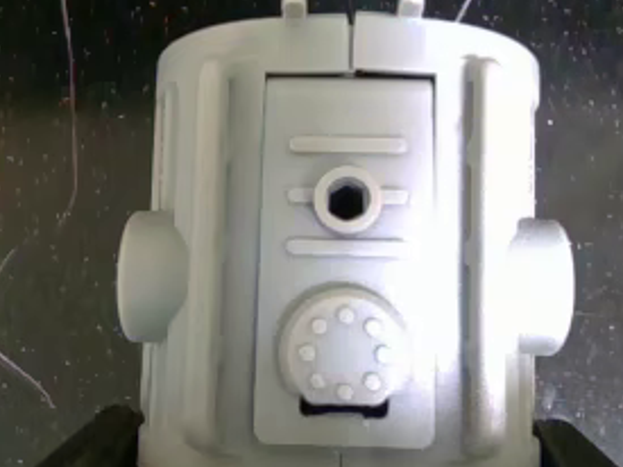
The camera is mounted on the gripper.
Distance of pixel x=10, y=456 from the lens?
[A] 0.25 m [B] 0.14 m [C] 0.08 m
B
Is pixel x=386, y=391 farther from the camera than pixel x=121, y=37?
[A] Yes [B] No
B
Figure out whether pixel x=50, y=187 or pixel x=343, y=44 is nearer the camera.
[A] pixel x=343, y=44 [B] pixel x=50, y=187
A
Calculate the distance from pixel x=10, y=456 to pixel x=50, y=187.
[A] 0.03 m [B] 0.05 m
B
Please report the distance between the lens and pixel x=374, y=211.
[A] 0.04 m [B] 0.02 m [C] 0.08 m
C
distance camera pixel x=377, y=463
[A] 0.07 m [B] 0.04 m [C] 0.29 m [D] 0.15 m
A
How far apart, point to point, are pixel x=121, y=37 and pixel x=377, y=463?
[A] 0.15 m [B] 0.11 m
B
